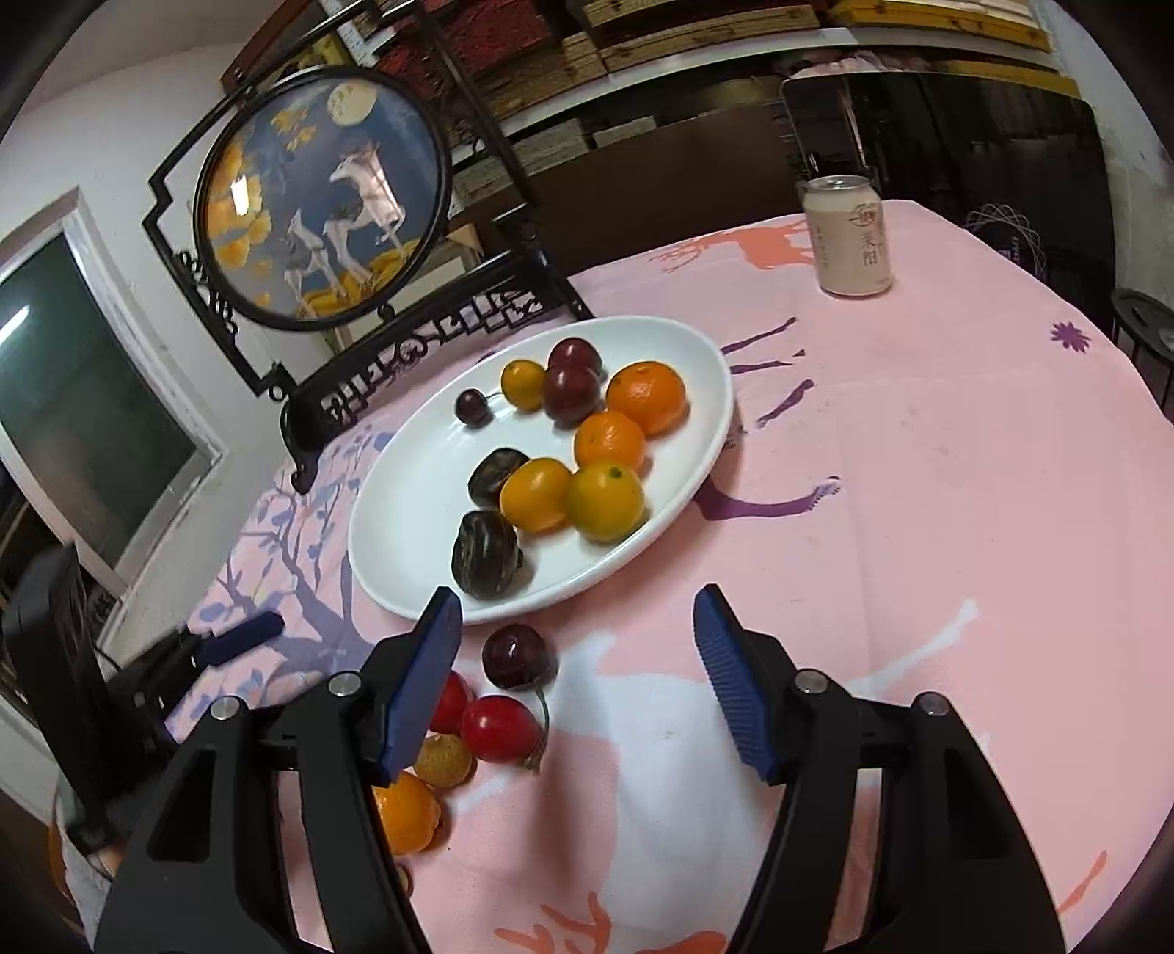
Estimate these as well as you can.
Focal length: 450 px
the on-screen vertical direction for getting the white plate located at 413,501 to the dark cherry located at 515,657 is down
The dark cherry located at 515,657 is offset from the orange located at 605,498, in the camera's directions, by 0.037 m to the left, 0.063 m down and 0.022 m back.
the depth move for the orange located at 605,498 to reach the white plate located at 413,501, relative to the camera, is farther
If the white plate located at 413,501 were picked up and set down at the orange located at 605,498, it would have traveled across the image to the right.
